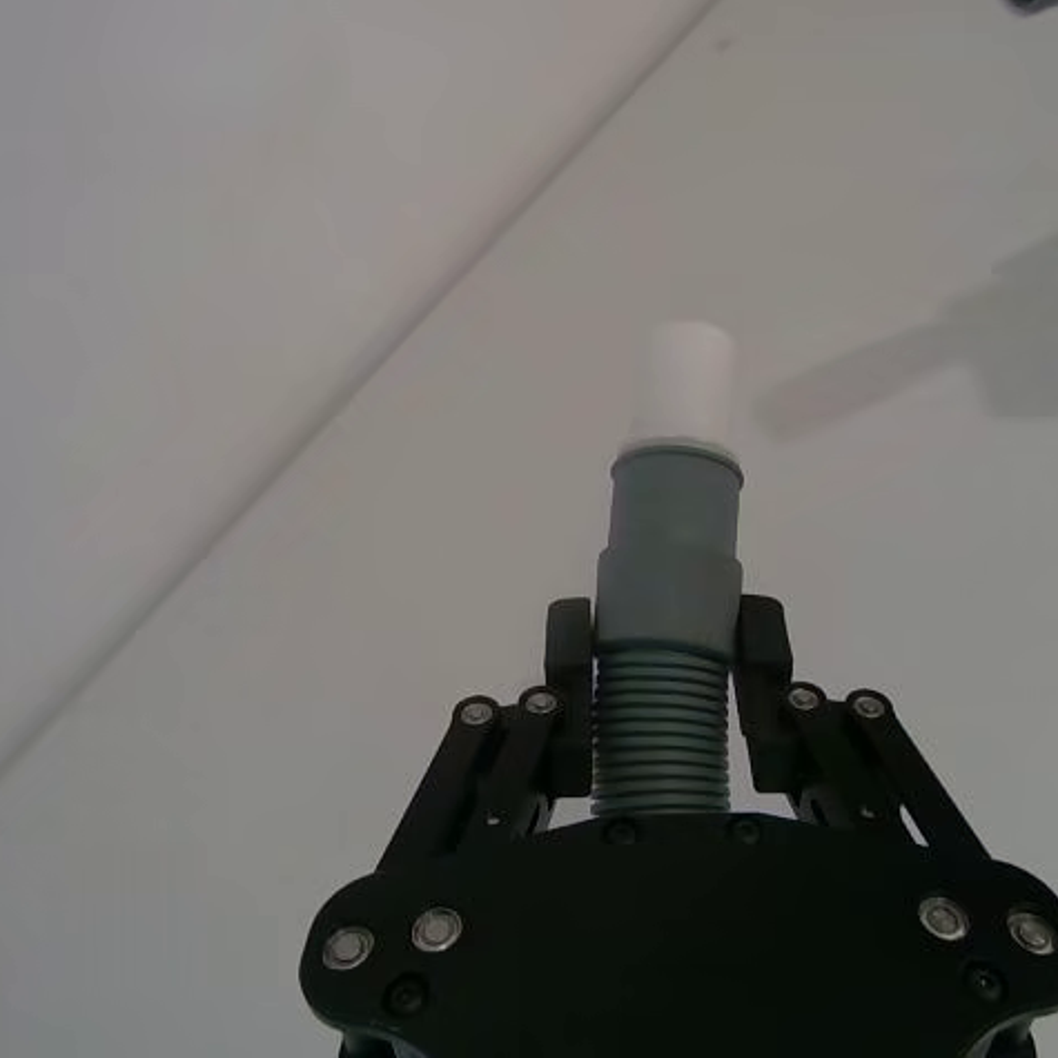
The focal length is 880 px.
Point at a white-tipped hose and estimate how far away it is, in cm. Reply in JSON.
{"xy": [671, 573], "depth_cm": 16.0}
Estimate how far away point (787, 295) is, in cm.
41.6
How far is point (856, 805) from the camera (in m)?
0.128
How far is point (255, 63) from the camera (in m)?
0.356
